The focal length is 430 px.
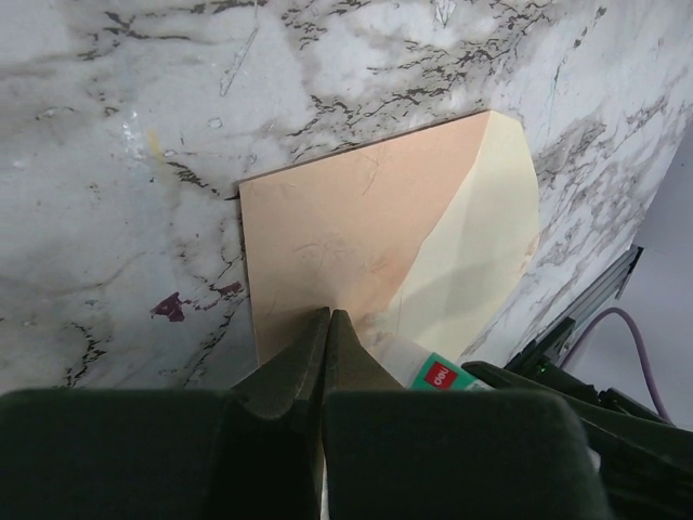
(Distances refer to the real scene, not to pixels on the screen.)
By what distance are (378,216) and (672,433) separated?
11.2 centimetres

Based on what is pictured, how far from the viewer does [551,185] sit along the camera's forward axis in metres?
0.257

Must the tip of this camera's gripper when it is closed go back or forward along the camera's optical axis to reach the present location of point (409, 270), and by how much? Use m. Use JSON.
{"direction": "forward", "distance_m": 0.028}

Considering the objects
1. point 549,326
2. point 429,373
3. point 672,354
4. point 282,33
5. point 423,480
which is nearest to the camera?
point 423,480

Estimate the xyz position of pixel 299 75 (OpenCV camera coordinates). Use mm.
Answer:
(-12, -46, 103)

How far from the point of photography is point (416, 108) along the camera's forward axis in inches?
5.44

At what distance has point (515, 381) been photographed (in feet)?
0.480

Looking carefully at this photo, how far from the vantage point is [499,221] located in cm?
21.3

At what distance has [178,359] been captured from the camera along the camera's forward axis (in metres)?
0.116

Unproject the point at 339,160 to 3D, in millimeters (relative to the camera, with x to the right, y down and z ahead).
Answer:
(-3, -30, 123)

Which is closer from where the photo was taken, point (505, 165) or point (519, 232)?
point (505, 165)

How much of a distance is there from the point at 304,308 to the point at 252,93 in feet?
0.232

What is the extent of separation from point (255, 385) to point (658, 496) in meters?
0.137

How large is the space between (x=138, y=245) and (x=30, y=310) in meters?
0.024

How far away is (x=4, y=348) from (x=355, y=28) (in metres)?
0.107

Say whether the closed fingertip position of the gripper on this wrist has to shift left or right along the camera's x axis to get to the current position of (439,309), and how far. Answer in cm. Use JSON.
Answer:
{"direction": "right", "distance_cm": 5.2}

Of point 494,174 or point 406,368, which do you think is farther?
point 494,174

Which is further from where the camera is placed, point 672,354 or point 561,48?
point 672,354

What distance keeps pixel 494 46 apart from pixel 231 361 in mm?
143

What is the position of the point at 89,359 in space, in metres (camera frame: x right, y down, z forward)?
(-0.061, 0.022, 0.098)

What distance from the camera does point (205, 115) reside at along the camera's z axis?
0.091 m

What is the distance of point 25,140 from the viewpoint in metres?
0.072

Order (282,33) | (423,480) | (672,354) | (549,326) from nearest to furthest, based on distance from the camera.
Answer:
(423,480)
(282,33)
(549,326)
(672,354)

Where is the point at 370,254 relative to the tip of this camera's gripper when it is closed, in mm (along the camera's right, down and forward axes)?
(14, -23, 4)

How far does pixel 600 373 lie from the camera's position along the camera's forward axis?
0.699 meters

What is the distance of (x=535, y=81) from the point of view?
0.606 ft

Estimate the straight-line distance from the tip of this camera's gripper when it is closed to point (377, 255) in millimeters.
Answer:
29
